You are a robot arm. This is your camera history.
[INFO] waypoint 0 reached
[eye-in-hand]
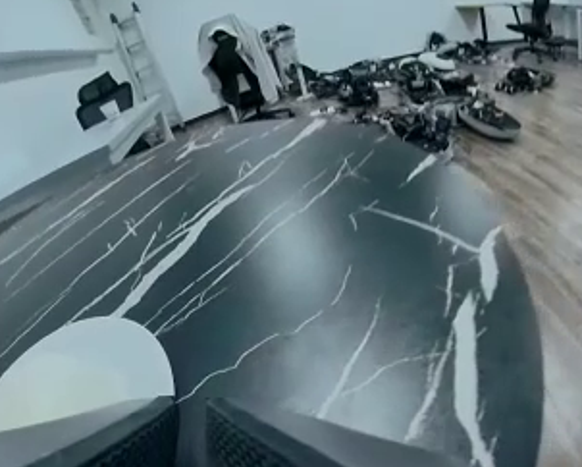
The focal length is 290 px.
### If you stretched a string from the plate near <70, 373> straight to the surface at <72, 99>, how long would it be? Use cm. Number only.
289.2

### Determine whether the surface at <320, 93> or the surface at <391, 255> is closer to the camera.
surface at <391, 255>

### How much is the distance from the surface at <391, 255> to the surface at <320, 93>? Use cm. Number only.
362.1

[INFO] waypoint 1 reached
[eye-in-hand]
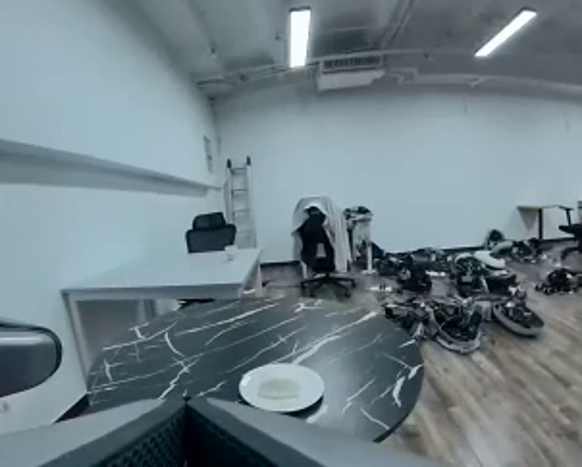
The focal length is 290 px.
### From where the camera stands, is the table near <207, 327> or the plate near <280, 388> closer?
plate

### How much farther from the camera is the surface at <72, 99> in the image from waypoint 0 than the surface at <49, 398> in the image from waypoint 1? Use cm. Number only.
104.0

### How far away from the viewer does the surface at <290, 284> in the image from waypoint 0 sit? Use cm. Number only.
18.5

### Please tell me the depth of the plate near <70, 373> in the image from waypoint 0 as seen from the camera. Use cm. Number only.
13.3

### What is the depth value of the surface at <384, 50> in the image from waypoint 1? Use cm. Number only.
382.5

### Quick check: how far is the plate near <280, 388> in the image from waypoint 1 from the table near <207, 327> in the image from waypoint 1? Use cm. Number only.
38.0

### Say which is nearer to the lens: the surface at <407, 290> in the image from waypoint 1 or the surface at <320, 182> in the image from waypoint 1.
surface at <407, 290> in the image from waypoint 1

